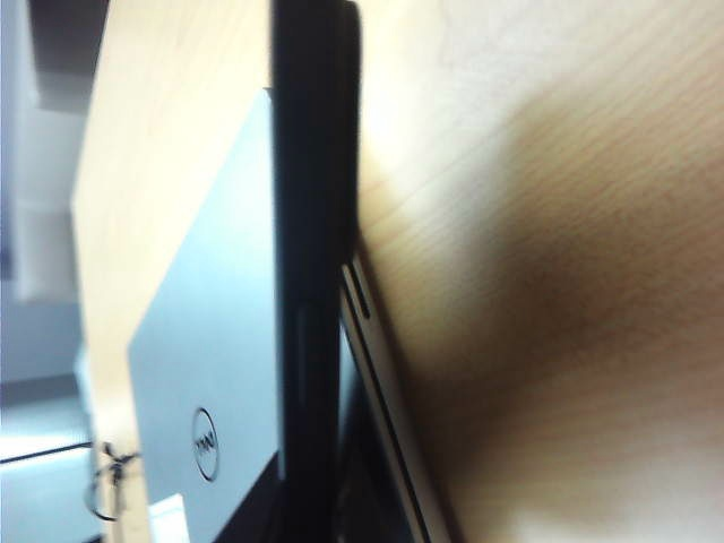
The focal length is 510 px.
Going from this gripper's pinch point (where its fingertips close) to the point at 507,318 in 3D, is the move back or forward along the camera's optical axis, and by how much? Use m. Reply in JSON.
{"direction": "forward", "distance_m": 0.046}

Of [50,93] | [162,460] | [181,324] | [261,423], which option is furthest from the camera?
[50,93]

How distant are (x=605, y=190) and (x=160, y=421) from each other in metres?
0.34

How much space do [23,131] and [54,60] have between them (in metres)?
1.01

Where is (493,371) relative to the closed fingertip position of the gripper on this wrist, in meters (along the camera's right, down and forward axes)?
(0.045, -0.008, 0.051)

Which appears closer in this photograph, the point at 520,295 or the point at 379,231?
the point at 520,295

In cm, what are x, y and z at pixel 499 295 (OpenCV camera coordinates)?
(3.7, 0.7, 14.4)

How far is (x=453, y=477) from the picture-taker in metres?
0.16

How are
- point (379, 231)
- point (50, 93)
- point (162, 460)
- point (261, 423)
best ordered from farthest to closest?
point (50, 93) → point (162, 460) → point (261, 423) → point (379, 231)

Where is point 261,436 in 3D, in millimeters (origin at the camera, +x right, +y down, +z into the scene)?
(-47, 74, 230)

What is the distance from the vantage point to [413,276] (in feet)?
0.57

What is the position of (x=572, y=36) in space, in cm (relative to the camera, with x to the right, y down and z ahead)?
(4.8, -5.5, 12.1)

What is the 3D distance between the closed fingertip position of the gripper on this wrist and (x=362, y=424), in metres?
0.07

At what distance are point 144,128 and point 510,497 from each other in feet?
1.40

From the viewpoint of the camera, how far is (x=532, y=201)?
0.13 metres

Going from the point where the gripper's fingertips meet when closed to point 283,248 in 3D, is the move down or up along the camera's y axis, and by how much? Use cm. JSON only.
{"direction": "up", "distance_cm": 4.0}

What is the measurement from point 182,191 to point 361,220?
0.22 metres

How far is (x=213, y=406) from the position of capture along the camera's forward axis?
27.7cm

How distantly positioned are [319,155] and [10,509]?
11.518 ft

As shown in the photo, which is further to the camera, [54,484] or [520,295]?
[54,484]

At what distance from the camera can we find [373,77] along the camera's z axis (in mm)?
183

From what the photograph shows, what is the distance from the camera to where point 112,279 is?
23.13 inches

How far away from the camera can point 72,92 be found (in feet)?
5.78

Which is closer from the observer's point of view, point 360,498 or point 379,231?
point 360,498

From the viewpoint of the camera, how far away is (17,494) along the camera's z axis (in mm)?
2747

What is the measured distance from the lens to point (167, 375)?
0.34 metres

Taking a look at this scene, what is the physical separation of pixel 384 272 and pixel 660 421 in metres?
0.10
